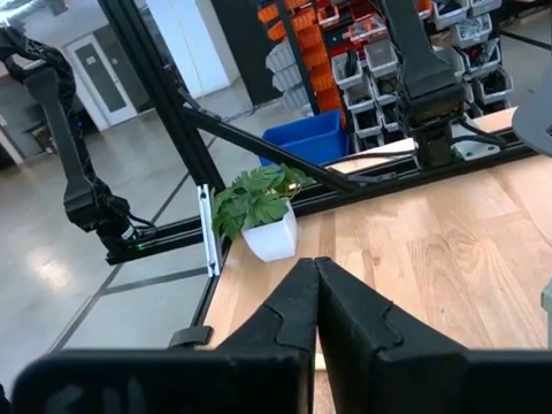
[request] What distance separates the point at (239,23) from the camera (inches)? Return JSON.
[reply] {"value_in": 148.6}
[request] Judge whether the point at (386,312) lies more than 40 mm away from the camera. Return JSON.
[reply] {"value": true}
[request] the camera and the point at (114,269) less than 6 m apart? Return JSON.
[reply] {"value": true}
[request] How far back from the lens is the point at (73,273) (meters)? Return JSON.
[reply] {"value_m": 2.770}
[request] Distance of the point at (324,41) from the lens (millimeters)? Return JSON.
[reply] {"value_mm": 2295}
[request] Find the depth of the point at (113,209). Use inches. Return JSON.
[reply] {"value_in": 27.0}
